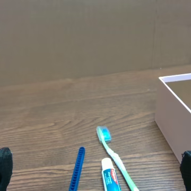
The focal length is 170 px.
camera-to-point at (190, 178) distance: 85 millimetres
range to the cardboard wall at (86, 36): 545 millimetres
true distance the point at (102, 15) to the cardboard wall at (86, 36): 78 millimetres
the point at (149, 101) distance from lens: 437 millimetres
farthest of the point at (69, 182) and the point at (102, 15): the point at (102, 15)
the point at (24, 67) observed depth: 581 millimetres
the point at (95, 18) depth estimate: 520 millimetres
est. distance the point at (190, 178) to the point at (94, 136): 272 millimetres
